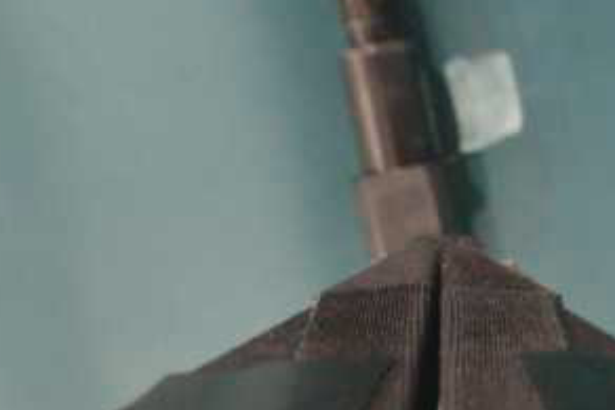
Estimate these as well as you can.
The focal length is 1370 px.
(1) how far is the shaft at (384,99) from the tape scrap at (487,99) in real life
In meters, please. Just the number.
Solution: 0.021
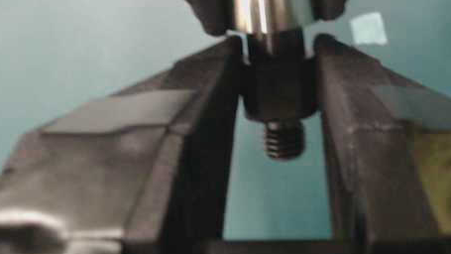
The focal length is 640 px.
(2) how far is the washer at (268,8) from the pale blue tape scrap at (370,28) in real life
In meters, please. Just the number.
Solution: 0.106
